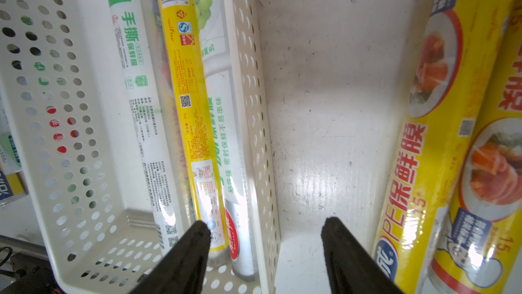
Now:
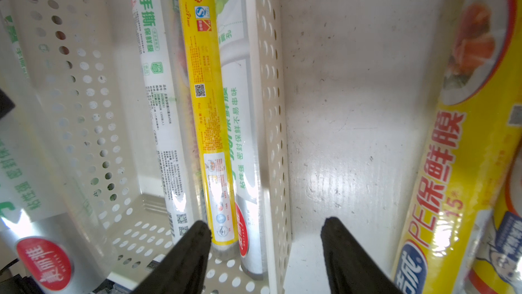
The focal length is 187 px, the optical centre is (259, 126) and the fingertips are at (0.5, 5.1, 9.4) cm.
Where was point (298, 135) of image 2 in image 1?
[284, 142]
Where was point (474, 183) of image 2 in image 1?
[434, 185]
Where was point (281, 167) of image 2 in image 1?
[267, 169]
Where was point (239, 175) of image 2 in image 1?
[227, 180]
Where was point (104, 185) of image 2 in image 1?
[85, 204]
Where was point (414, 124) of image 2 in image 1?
[386, 133]
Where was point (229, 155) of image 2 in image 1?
[216, 161]
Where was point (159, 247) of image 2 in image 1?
[147, 262]
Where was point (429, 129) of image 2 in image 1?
[398, 138]
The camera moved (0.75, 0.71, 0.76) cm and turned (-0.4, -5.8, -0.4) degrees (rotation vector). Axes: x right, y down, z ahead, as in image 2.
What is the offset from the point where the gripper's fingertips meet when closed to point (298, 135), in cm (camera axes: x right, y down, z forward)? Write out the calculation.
Match in image 1: (284, 142)
Lens distortion: small
With the camera's turn undone = (284, 142) rotated by (0.4, 5.8, 0.4) degrees = (303, 141)
Parallax in y = 141 - 135 = 6 px, too small to triangulate
Depth by eye ≈ 18.5 cm
Right of the camera = (x - centre x) * depth / focal length = (298 - 259) * 18.5 / 187 = 3.9 cm
Down from the camera = (y - centre y) * depth / focal length = (135 - 126) * 18.5 / 187 = 0.9 cm
From the fingertips = (right, down, depth) - fingertips = (3.9, 0.9, 18.5) - (0.5, 5.1, 9.4) = (3.4, -4.2, 9.1) cm
Would closing now pinch that exact spot? no
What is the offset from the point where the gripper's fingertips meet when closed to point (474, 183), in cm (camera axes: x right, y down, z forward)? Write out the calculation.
Match in image 1: (434, 185)
Lens distortion: small
With the camera's turn undone = (434, 185) rotated by (0.4, 5.8, 0.4) degrees = (472, 191)
Parallax in y = 191 - 183 = 8 px, too small to triangulate
Depth by eye ≈ 11.8 cm
Right of the camera ≈ 13.6 cm
Down from the camera ≈ 3.4 cm
From the fingertips = (right, down, depth) - fingertips = (13.6, 3.4, 11.8) - (0.5, 5.1, 9.4) = (13.1, -1.7, 2.4) cm
Would closing now pinch that exact spot? no
